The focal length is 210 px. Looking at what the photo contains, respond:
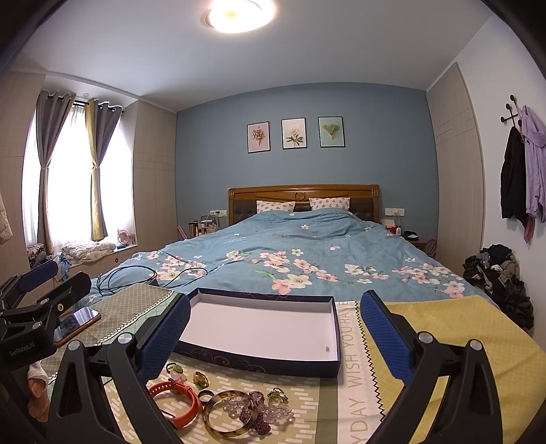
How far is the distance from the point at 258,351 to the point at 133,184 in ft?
8.501

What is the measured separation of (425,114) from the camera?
71.52 inches

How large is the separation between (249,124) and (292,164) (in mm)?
800

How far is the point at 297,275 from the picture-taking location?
0.742 metres

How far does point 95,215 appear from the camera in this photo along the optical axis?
1.812m

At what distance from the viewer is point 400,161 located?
2.052 metres

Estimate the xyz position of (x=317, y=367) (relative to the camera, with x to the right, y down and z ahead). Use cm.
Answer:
(5.4, 16.2, 21.9)

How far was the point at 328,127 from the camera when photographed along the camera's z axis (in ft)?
7.231

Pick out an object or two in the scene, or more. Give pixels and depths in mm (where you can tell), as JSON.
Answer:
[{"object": "phone", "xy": [77, 324]}, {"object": "patchwork cloth", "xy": [293, 402], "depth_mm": 185}, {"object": "bed", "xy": [307, 252], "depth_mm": 1066}]

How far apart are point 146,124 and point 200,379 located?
9.834ft

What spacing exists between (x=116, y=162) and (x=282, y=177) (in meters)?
2.186

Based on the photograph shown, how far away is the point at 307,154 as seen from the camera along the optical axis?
232.8 centimetres

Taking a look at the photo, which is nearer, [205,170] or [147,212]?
[147,212]

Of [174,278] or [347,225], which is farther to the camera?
[347,225]

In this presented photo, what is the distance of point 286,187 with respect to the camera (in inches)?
94.36

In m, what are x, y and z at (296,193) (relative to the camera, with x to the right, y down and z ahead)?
(0.253, -0.487, 2.361)

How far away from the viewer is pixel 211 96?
2.365 metres
